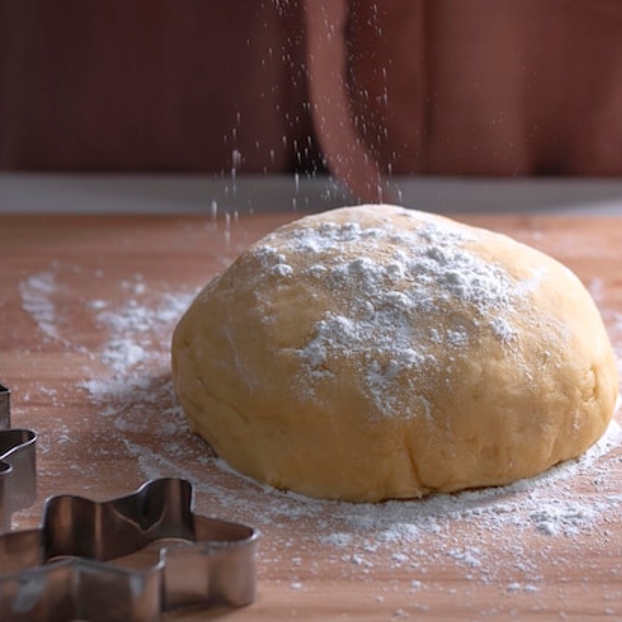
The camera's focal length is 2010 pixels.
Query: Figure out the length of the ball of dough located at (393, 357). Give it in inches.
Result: Approx. 5.7 inches
